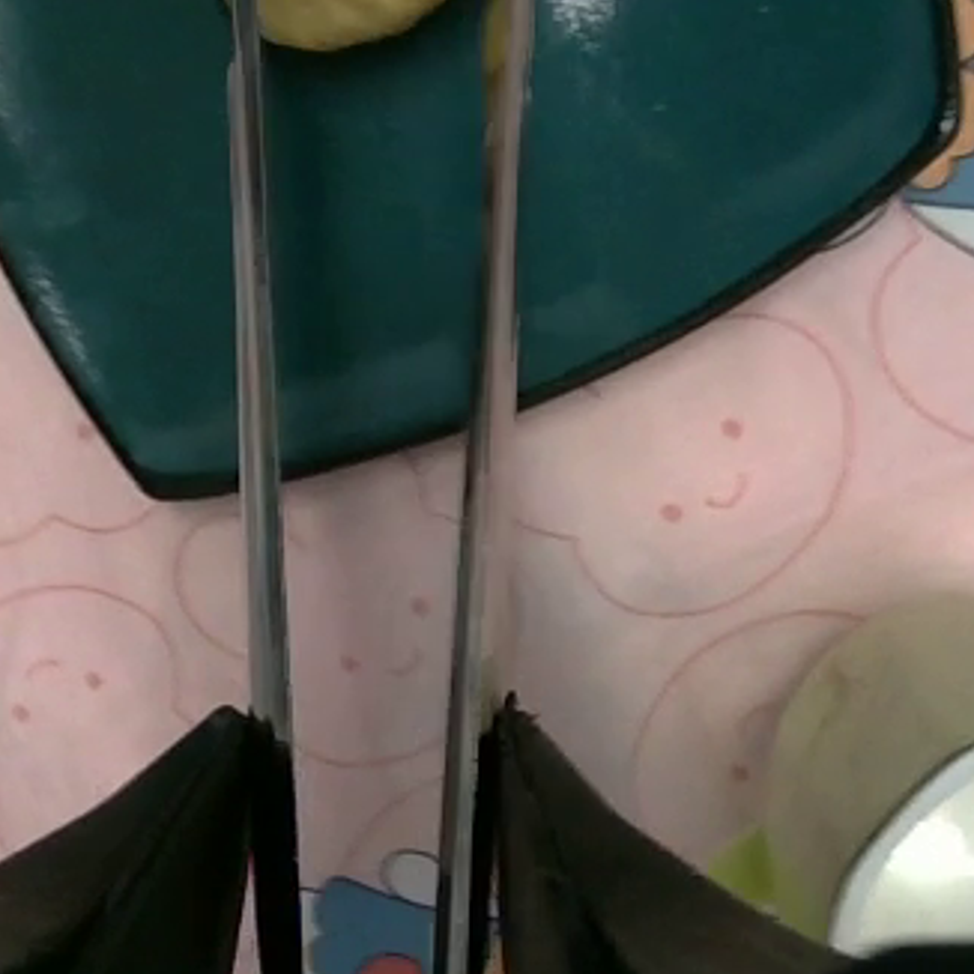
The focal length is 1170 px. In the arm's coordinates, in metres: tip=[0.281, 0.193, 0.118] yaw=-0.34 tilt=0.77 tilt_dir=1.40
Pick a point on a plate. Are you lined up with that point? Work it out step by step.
Plate: pixel (742, 28)
Spot straight below the gripper: (471, 623)
Gap right in the picture ≈ 0.050 m
Gap up in the picture ≈ 0.110 m
Picture right, in the arm's axes = (cos(yaw), sin(yaw)) = (cos(-0.34), sin(-0.34)) = (0.943, -0.333)
Picture up, in the arm's axes = (-sin(yaw), cos(yaw)) = (0.333, 0.943)
Move = gap right × picture right + gap up × picture up = 0.050 × (0.943, -0.333) + 0.110 × (0.333, 0.943) = (0.084, 0.087) m
Target = tip + move = (0.281, 0.193) + (0.084, 0.087) = (0.365, 0.280) m
Length of the move = √(0.084² + 0.087²) = 0.121 m
Lined up (within 0.02 m)? 0.121 ≥ 0.02, so no
